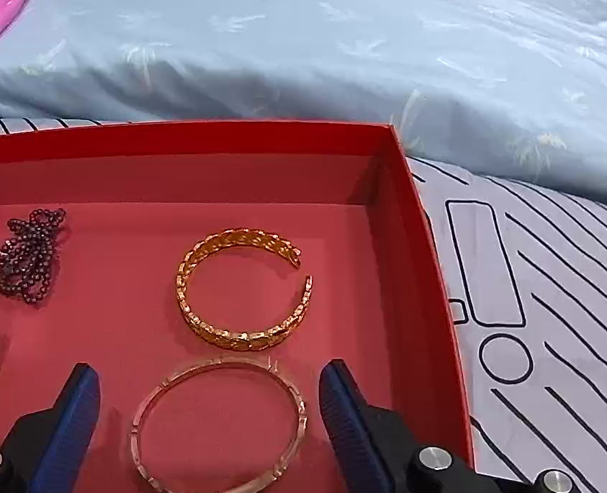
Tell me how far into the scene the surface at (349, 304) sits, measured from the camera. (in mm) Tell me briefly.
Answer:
The camera sees the surface at (349, 304) at a depth of 183 millimeters.
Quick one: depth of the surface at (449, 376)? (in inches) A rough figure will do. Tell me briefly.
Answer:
The surface at (449, 376) lies at roughly 5 inches from the camera.
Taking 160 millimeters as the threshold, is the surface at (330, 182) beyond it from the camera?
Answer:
yes
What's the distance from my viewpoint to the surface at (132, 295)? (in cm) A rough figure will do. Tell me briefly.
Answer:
Along the camera's viewing axis, the surface at (132, 295) is 18 centimeters out.
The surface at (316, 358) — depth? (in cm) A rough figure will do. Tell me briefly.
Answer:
The surface at (316, 358) sits 17 centimeters from the camera.
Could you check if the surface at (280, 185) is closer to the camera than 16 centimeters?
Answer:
no
